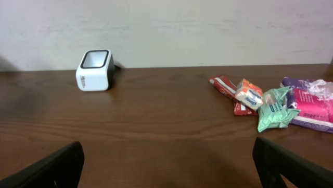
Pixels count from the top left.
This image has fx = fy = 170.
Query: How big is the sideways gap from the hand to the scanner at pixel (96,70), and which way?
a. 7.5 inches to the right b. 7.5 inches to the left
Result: b.
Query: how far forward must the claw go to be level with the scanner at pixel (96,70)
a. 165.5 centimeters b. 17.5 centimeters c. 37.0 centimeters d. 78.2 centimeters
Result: c.
